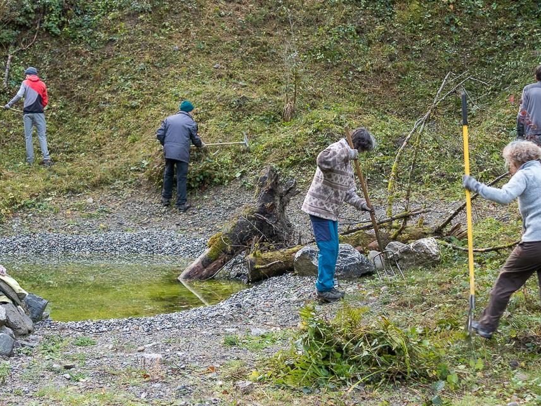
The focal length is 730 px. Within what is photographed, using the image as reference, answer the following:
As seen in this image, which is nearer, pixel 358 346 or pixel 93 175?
pixel 358 346

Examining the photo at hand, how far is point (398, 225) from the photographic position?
859cm

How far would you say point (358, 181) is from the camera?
1259 cm

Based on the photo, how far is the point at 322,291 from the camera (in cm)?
692

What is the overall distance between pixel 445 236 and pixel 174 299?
3144mm

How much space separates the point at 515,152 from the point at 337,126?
8.64 meters

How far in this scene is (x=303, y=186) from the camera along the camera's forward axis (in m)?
12.6

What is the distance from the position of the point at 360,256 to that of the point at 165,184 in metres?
5.70

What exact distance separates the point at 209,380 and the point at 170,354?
724 millimetres

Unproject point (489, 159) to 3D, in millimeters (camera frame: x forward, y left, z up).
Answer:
(12061, -3570, 709)

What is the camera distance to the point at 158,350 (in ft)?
18.7

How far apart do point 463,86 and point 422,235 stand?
345 inches

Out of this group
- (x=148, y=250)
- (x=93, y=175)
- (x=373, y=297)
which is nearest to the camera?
(x=373, y=297)

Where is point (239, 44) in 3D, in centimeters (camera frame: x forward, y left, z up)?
(1727, 74, 377)

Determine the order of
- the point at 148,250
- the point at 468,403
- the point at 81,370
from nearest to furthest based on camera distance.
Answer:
the point at 468,403 < the point at 81,370 < the point at 148,250

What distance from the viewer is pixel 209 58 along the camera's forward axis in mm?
16759

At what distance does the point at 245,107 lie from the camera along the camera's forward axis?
49.2ft

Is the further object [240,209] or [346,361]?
[240,209]

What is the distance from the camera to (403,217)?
8295 millimetres

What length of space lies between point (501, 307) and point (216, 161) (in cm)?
893

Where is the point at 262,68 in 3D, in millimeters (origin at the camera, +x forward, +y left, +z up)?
(16658, 178, 3076)

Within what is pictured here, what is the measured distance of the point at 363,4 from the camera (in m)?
18.4

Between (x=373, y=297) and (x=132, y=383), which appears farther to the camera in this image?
(x=373, y=297)
